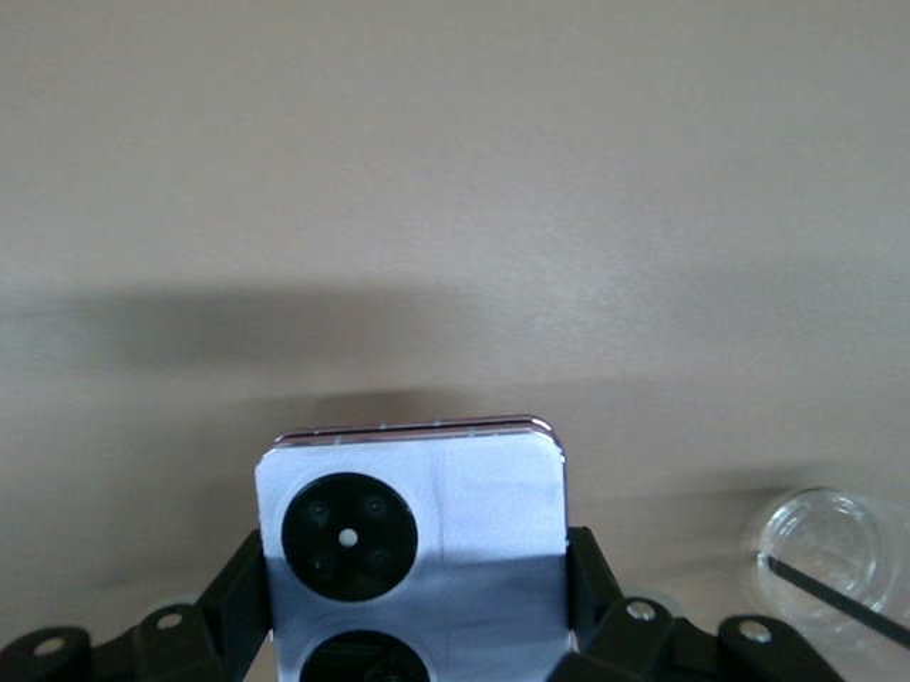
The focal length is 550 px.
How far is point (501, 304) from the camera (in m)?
0.217
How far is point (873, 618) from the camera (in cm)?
19.1
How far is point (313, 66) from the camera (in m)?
0.206
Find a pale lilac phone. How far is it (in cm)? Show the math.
Pixel: (413, 547)
Edge pixels: (268, 559), (566, 547)
Apparent span = sqrt((566 - 268)^2 + (559 - 547)^2) = 298 px
True span: about 7.1 cm
Distance = focal length * true span / apparent span = 550 * 7.1 / 298 = 13.1 cm
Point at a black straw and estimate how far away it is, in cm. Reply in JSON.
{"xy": [839, 601], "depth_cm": 19.7}
